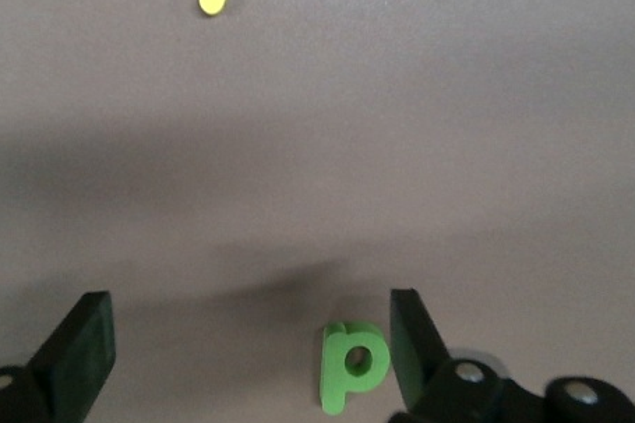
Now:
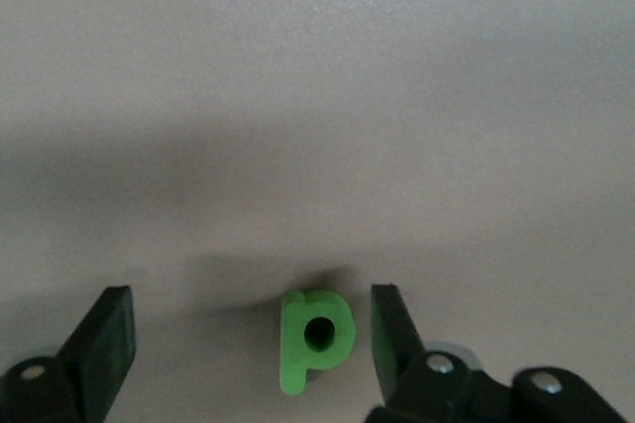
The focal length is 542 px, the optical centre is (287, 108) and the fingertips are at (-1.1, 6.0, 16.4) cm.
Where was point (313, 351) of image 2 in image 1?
[352, 375]
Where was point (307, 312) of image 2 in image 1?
[347, 342]
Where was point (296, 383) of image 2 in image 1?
[336, 404]
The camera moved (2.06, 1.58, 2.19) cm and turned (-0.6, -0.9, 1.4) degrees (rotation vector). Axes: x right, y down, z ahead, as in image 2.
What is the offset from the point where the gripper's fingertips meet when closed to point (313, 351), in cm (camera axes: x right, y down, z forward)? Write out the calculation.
Match in image 1: (352, 375)
Lens distortion: small
With the camera's turn undone = (352, 375) rotated by (0.6, 0.9, -1.4) degrees = (367, 367)
Shift in x = 367 - 313 = 54 px
Pixels from centre = 367 - 287 = 80 px
Depth = (focal length * move right - pixels from centre * move ahead) / shift = (542 * 2.06 - 80 * 2.19) / 54 = (1116.52 - 175.2) / 54 = 941.32 / 54 = 17.4 cm
Right of the camera = (x - centre x) * depth / focal length = (313 - 287) * 17.4 / 542 = 0.8 cm
Down from the camera = (y - centre y) * depth / focal length = (351 - 108) * 17.4 / 542 = 7.8 cm
From the fingertips = (right, down, depth) - fingertips = (0.8, 7.8, 17.4) - (-1.1, 6.0, 16.4) = (1.9, 1.8, 1.0) cm
Would the fingertips close on that exact spot? no
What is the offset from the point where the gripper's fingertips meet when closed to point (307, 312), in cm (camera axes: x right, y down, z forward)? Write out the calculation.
Match in image 1: (347, 342)
Lens distortion: small
With the camera's turn undone = (347, 342) rotated by (0.6, 0.9, -1.4) degrees = (361, 334)
Shift in x = 361 - 307 = 54 px
Pixels from centre = 361 - 287 = 74 px
Depth = (focal length * move right - pixels from centre * move ahead) / shift = (542 * 2.06 - 74 * 2.19) / 54 = (1116.52 - 162.06) / 54 = 954.46 / 54 = 17.7 cm
Right of the camera = (x - centre x) * depth / focal length = (307 - 287) * 17.7 / 542 = 0.7 cm
Down from the camera = (y - centre y) * depth / focal length = (312 - 108) * 17.7 / 542 = 6.7 cm
From the fingertips = (right, down, depth) - fingertips = (0.7, 6.7, 17.7) - (-1.1, 6.0, 16.4) = (1.8, 0.7, 1.3) cm
Would the fingertips close on that exact spot? maybe
